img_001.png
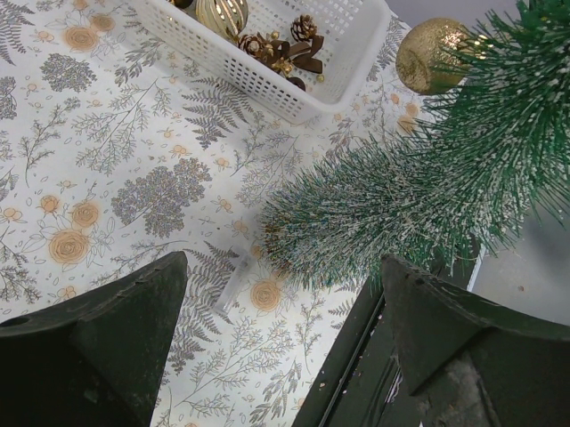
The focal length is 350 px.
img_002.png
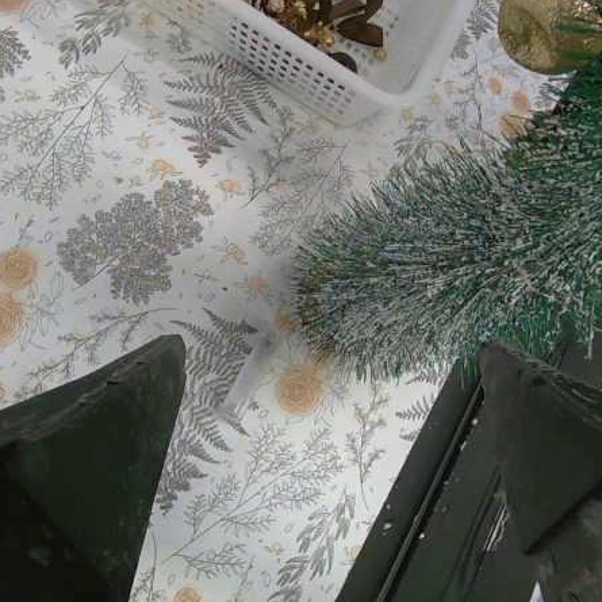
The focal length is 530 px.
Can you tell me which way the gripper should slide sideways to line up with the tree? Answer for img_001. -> Right.
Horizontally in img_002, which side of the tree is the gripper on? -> Left.
